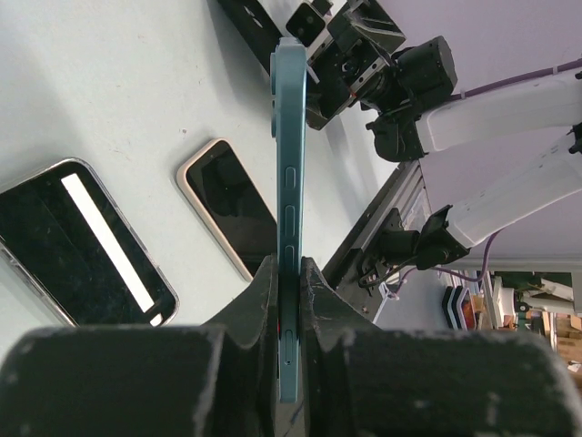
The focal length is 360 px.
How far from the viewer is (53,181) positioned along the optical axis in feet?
0.780

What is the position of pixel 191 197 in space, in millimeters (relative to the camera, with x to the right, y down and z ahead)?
(-96, -23, 330)

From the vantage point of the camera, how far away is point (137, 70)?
0.305 metres

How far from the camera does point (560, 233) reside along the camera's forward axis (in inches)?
31.15

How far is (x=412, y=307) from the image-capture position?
2.527ft

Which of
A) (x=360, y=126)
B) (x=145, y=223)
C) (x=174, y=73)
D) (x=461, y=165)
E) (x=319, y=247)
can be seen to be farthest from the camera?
(x=461, y=165)

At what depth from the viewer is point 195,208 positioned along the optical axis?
33.9 cm

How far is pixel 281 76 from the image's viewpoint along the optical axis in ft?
0.304

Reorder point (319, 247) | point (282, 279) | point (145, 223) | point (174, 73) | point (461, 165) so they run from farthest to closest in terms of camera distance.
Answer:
point (461, 165)
point (319, 247)
point (174, 73)
point (145, 223)
point (282, 279)

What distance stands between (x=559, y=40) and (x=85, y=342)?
82.8cm

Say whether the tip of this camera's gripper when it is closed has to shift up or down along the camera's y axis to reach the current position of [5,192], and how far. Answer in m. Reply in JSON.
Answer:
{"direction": "up", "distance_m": 0.035}

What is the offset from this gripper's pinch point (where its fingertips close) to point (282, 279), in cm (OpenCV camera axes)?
(-0.2, 0.2, -3.0)

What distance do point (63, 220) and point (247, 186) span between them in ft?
0.605

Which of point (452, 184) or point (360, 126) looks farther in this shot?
point (452, 184)

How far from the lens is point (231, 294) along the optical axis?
370 mm

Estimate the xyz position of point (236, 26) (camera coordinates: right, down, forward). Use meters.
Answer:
(-0.063, -0.213, 0.387)

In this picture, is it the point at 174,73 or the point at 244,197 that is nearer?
the point at 174,73

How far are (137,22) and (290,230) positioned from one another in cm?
29.6

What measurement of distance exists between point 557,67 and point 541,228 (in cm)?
54.1

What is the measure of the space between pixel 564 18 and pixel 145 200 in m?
0.735

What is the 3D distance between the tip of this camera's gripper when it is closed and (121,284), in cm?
18.1

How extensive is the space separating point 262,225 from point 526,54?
0.615 m

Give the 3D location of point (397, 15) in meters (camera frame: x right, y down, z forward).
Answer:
(0.211, -0.418, 0.717)

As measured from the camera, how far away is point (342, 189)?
1.869 ft

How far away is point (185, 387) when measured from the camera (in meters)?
0.031

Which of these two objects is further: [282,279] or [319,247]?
[319,247]

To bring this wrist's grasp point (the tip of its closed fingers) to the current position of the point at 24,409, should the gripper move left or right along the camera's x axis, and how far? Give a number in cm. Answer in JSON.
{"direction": "left", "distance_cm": 2.1}
